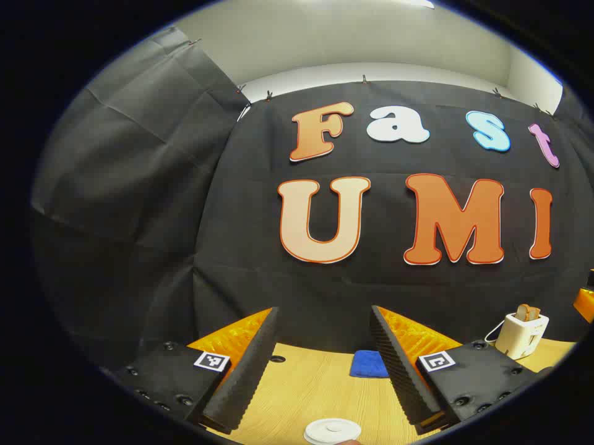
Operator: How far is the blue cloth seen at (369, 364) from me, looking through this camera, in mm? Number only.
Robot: 428
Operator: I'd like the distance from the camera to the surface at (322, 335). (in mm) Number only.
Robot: 602
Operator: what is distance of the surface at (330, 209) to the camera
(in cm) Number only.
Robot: 65.4
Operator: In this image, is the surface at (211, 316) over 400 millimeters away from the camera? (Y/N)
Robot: Y
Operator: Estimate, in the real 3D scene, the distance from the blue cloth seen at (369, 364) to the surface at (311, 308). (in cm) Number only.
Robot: 30.4
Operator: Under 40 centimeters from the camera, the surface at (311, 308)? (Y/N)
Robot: N
